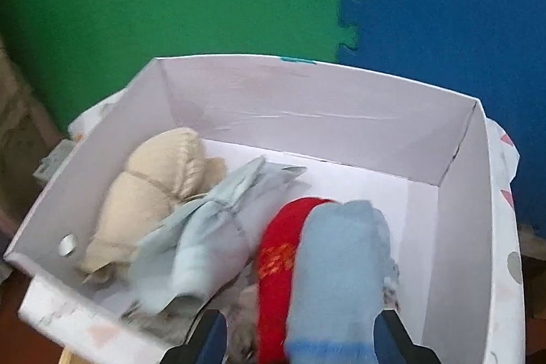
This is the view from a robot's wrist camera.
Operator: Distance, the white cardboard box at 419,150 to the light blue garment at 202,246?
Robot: ~20.2 cm.
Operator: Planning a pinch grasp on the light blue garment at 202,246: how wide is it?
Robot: ~5.9 cm.
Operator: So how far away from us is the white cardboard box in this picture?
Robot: ~28.0 cm.
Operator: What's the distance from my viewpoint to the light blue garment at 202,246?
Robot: ~19.9 cm.
